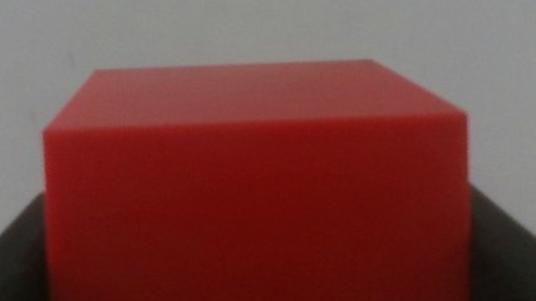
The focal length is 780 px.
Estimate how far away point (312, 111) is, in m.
0.11
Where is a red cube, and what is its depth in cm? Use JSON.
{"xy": [260, 185], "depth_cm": 9.9}
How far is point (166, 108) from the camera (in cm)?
11.9
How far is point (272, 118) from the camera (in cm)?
10.1
